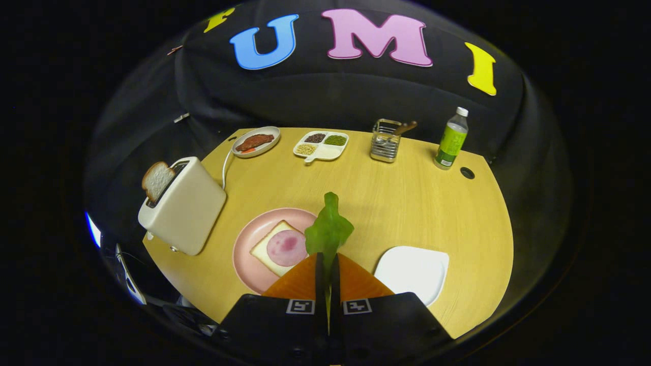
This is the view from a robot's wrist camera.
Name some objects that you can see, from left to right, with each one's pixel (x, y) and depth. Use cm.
pink plate: [250, 270]; 23.7 cm
cooked meat: [254, 141]; 56.9 cm
bread slice: [259, 251]; 26.0 cm
pink ham slice: [286, 248]; 26.5 cm
white divided dish: [323, 151]; 48.5 cm
metal wire basket: [384, 144]; 41.4 cm
white divided dish: [421, 272]; 22.5 cm
green plastic bottle: [454, 134]; 31.2 cm

